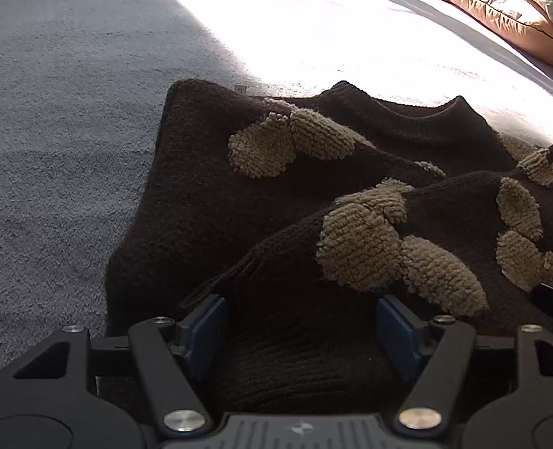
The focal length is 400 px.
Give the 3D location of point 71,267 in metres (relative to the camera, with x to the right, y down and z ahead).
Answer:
(-0.099, 0.021, 0.174)

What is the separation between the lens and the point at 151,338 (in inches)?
3.61

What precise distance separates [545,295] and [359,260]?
113 millimetres

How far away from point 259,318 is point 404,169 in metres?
0.139

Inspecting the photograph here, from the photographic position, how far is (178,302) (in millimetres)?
147

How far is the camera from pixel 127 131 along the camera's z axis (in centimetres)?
25.3

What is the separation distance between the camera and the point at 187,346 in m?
0.096

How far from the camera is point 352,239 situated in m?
0.164

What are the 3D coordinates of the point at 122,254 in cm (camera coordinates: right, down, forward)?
(-6.3, 1.3, 15.4)

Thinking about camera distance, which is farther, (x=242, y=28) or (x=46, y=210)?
(x=242, y=28)

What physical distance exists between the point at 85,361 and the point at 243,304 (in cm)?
7.6

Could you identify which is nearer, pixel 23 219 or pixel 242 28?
pixel 23 219

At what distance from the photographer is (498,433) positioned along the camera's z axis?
0.168 feet

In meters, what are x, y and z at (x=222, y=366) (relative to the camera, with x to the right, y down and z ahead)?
(-0.019, 0.048, 0.130)

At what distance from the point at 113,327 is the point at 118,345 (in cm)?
6.5

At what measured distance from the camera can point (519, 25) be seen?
0.616 metres

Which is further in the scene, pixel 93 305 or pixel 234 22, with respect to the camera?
pixel 234 22

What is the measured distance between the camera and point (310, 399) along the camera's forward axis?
121 mm

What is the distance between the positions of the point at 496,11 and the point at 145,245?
878 millimetres

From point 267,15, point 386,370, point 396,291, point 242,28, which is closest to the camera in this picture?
point 386,370

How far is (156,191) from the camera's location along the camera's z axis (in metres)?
0.184

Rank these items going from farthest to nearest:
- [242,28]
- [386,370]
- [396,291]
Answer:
[242,28] → [396,291] → [386,370]

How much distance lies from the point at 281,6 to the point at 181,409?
23.24 inches
